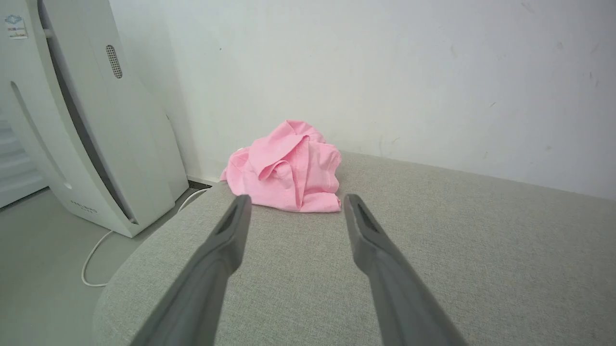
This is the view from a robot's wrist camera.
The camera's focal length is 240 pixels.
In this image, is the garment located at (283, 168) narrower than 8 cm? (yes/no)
no
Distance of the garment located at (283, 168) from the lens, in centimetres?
approx. 34.2 cm
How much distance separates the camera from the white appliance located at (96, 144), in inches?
approx. 25.4 in
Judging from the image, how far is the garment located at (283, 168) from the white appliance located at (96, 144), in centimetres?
approx. 62.8 cm
